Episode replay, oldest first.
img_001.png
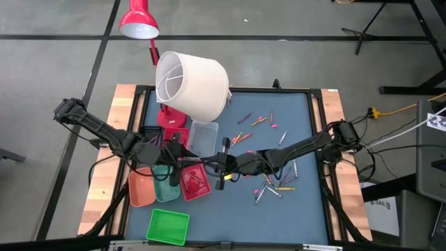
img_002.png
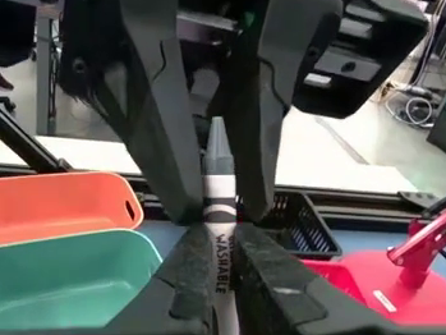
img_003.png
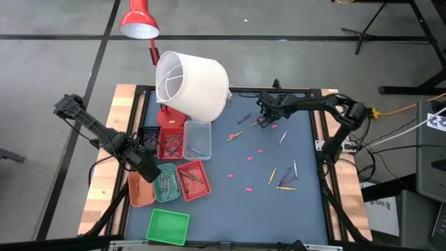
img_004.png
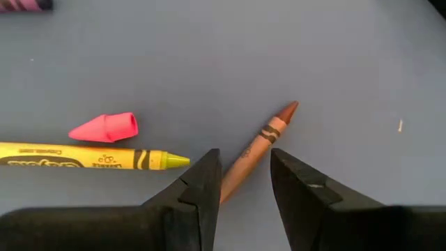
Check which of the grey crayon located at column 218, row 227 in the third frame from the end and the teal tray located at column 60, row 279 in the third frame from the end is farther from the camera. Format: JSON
{"value": "teal tray"}
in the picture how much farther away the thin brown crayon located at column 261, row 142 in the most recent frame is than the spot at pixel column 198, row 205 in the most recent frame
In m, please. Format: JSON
{"value_m": 0.050}
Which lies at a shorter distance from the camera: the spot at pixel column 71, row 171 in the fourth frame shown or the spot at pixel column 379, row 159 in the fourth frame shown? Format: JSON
{"value": "spot at pixel column 71, row 171 in the fourth frame shown"}
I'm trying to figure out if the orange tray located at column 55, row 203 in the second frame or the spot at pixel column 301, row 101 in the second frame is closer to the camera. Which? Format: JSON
{"value": "spot at pixel column 301, row 101 in the second frame"}
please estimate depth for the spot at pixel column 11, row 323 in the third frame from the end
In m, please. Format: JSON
{"value_m": 0.326}
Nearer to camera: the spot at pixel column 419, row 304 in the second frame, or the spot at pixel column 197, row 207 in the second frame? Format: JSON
{"value": "spot at pixel column 197, row 207 in the second frame"}
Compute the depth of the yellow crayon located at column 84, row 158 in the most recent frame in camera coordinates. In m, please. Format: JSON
{"value_m": 0.091}
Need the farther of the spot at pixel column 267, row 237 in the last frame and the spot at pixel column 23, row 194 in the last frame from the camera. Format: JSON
{"value": "spot at pixel column 267, row 237 in the last frame"}
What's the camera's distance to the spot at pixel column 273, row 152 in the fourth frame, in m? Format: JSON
{"value_m": 0.103}
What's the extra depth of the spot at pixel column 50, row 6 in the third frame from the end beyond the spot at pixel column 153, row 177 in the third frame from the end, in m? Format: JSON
{"value_m": 0.021}
